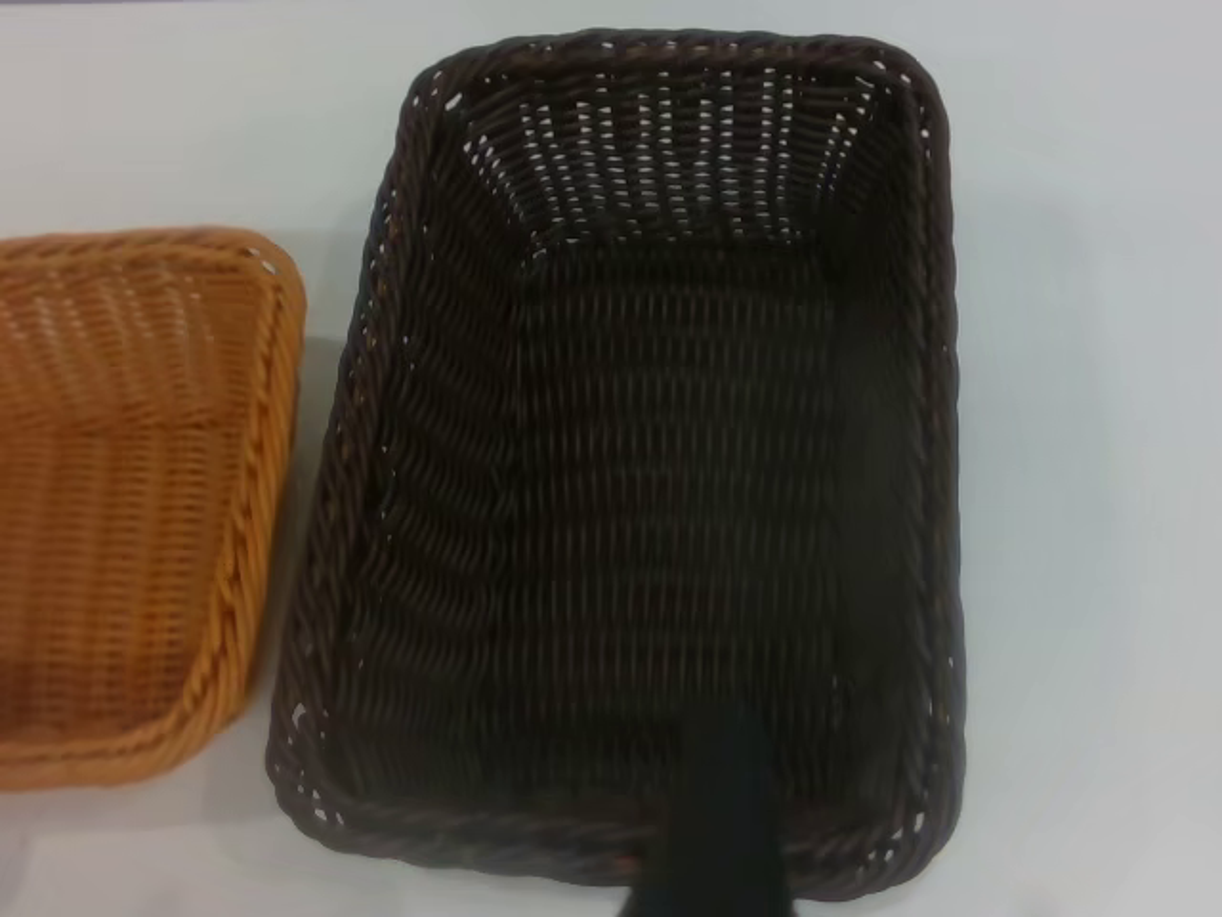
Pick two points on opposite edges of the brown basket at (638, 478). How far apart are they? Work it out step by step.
Real span ≈ 19.9 cm
Edge pixels: (326, 435), (955, 476)
Apparent span = sqrt((955 - 326)^2 + (476 - 435)^2) = 630 px
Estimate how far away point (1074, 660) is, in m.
0.427
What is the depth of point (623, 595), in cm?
43.2
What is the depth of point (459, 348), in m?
0.446
